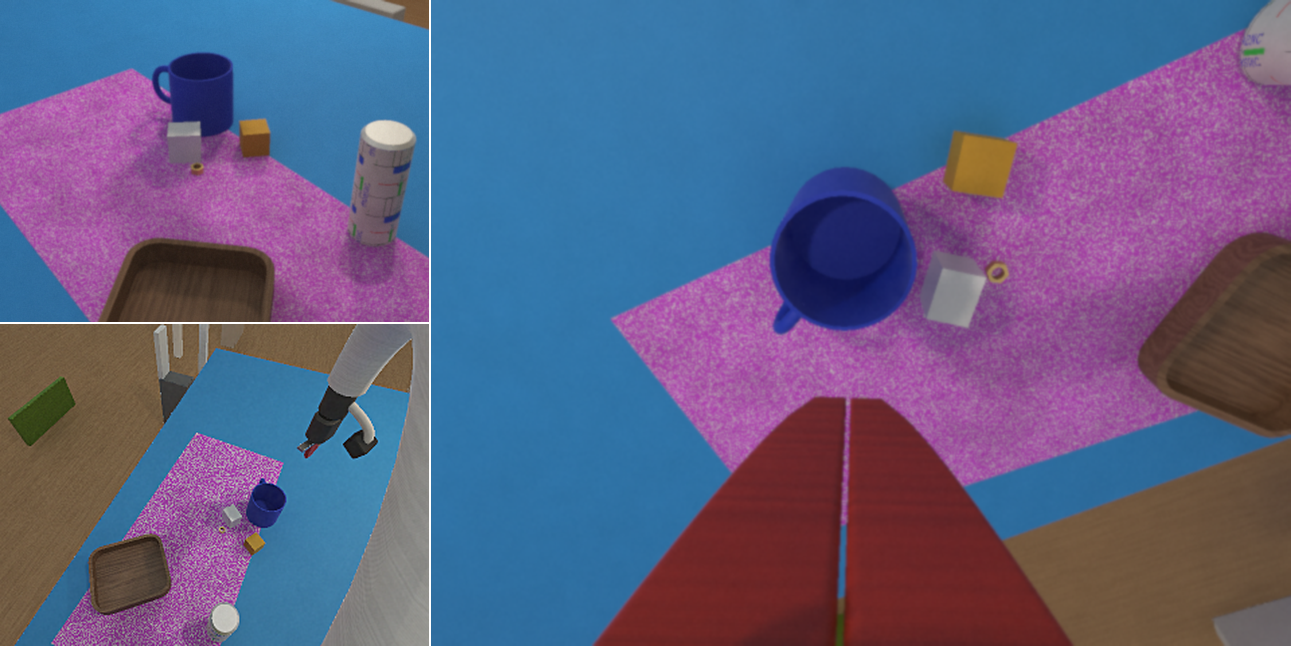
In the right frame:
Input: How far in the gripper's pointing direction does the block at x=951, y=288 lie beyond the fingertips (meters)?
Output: 0.240 meters along the approach axis.
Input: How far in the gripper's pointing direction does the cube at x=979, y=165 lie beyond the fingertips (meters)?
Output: 0.246 meters along the approach axis.
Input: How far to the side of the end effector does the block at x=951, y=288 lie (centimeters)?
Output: Roughly 7.1 centimeters to the right for the block at x=951, y=288.
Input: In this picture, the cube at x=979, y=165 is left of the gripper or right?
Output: The cube at x=979, y=165? right.
